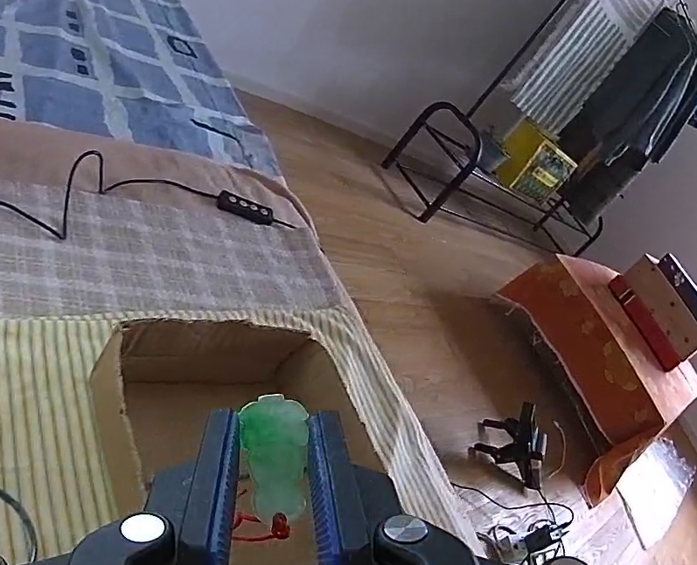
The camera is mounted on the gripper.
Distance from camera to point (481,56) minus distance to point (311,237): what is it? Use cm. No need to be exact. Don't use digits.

One hundred fifty-two centimetres

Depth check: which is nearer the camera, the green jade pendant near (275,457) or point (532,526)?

The green jade pendant near (275,457)

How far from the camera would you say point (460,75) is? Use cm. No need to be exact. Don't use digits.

Two hundred twenty centimetres

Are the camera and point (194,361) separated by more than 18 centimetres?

Yep

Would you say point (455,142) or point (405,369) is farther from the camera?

Point (455,142)

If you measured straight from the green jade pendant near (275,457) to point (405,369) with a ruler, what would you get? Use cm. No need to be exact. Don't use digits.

One hundred fourteen centimetres

